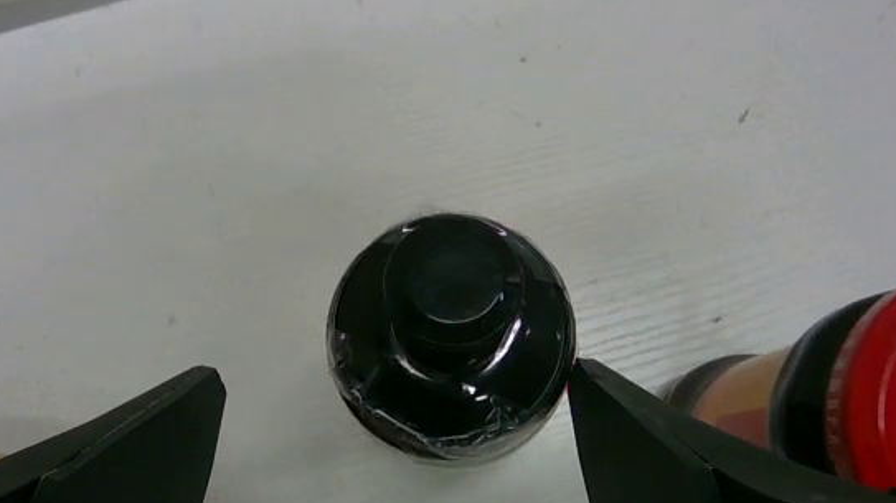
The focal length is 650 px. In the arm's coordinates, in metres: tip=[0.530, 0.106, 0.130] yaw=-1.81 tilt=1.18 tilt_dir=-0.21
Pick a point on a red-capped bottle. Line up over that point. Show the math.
Red-capped bottle: pixel (875, 388)
Going straight down, the gripper lands at: (393, 378)
Offset right in the image ≈ 0.090 m
Offset up in the image ≈ -0.009 m
Image right, in the arm's axes = (cos(yaw), sin(yaw)) = (cos(-1.81), sin(-1.81)) = (-0.237, -0.972)
Image up, in the arm's axes = (-sin(yaw), cos(yaw)) = (0.972, -0.237)
Move = offset right × image right + offset up × image up = 0.090 × (-0.237, -0.972) + (-0.009) × (0.972, -0.237) = (-0.030, -0.085) m
Target = tip + move = (0.530, 0.106) + (-0.030, -0.085) = (0.500, 0.021) m
Distance to move = √((-0.030)² + (-0.085)²) = 0.090 m
Already lined up (within 0.02 m)? 0.090 ≥ 0.02, so no
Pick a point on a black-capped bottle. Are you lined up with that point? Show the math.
Black-capped bottle: pixel (451, 335)
Going straight down, the gripper lands at: (393, 378)
Offset right in the image ≈ 0.014 m
Offset up in the image ≈ 0.001 m
Image right, in the arm's axes = (cos(yaw), sin(yaw)) = (cos(-1.81), sin(-1.81)) = (-0.237, -0.972)
Image up, in the arm's axes = (-sin(yaw), cos(yaw)) = (0.972, -0.237)
Move = offset right × image right + offset up × image up = 0.014 × (-0.237, -0.972) + 0.001 × (0.972, -0.237) = (-0.002, -0.014) m
Target = tip + move = (0.530, 0.106) + (-0.002, -0.014) = (0.528, 0.092) m
Distance to move = √((-0.002)² + (-0.014)²) = 0.014 m
Lined up (within 0.02 m)? 0.014 < 0.02, so yes
